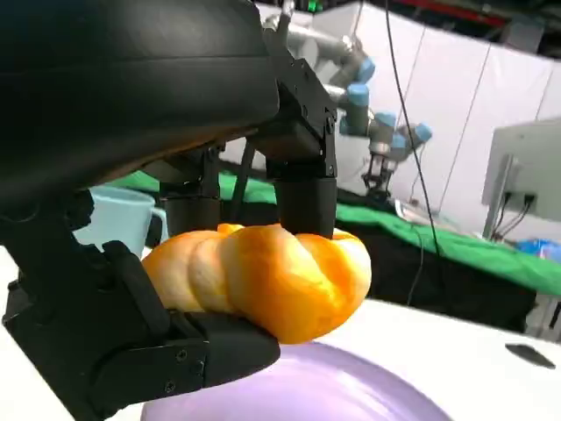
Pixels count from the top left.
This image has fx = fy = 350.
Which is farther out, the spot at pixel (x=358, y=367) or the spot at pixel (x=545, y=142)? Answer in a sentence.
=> From the camera's viewpoint, the farther of the spot at pixel (x=358, y=367) and the spot at pixel (x=545, y=142) is the spot at pixel (x=545, y=142).
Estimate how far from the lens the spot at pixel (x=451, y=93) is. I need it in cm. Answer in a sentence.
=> The camera sees the spot at pixel (x=451, y=93) at a depth of 187.0 cm.
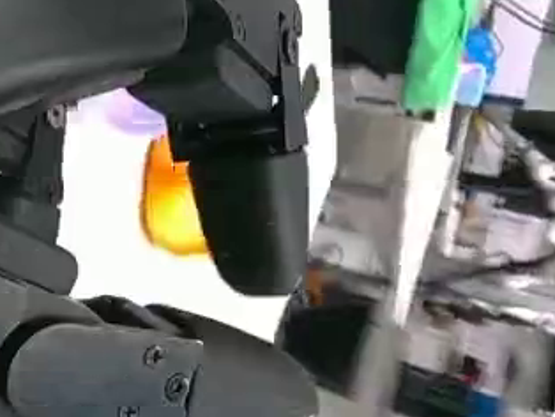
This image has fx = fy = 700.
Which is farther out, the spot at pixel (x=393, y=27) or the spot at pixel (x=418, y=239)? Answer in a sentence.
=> From the camera's viewpoint, the farther of the spot at pixel (x=393, y=27) and the spot at pixel (x=418, y=239) is the spot at pixel (x=418, y=239).
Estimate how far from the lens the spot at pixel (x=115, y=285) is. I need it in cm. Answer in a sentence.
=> The camera sees the spot at pixel (x=115, y=285) at a depth of 40.8 cm.
